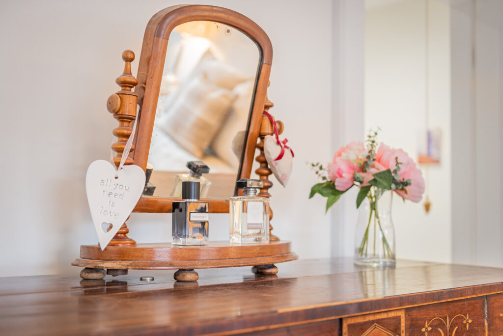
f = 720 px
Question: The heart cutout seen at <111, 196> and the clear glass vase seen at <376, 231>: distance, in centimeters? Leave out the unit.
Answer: 60.8

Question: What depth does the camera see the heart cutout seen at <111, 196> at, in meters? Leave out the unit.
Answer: 1.176

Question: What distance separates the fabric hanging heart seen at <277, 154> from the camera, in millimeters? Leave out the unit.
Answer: 1390

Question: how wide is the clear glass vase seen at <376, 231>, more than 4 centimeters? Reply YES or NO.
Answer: YES

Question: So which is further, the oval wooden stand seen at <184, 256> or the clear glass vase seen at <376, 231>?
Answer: clear glass vase

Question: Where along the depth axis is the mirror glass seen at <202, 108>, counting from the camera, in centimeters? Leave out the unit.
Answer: 134.6

